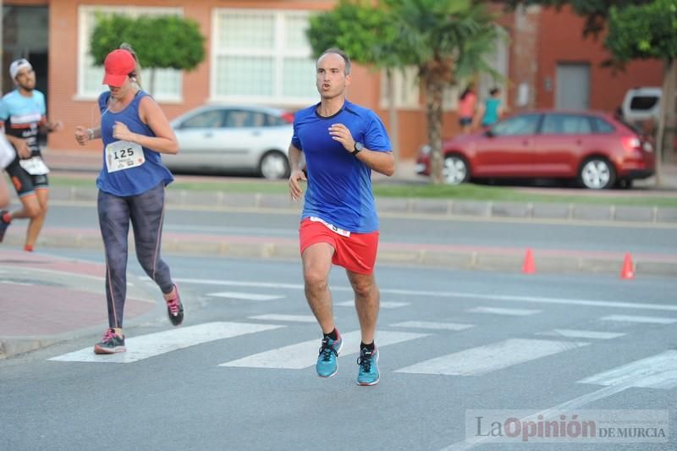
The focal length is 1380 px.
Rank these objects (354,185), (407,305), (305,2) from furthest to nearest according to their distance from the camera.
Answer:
(305,2)
(407,305)
(354,185)

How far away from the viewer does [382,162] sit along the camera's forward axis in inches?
285

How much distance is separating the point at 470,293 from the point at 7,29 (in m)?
27.2

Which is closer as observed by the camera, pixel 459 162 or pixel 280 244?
pixel 280 244

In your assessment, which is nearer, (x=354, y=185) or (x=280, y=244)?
(x=354, y=185)

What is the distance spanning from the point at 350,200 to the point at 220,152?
66.3 ft

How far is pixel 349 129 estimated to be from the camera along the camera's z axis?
23.9 ft

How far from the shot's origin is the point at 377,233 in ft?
24.6

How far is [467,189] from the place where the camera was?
21.9 metres

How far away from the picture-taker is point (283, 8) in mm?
34281

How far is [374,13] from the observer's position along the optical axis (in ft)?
91.5

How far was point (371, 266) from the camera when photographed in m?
7.57

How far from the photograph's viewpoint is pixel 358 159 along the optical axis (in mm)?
7309

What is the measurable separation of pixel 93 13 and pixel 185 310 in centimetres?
2496

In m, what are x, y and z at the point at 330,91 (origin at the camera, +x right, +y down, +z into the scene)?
(-0.04, -0.71, 7.31)

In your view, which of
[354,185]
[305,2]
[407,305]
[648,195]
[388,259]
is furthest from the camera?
[305,2]

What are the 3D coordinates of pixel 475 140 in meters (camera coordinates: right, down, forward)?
(2.57, -1.59, 26.05)

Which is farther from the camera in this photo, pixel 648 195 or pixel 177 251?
pixel 648 195

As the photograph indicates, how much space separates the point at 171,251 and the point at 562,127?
1190 centimetres

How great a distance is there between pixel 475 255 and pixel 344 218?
7393mm

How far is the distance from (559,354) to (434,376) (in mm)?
1247

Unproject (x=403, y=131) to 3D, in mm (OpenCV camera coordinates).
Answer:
(1669, -2422, 35656)

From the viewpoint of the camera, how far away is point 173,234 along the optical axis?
1655cm
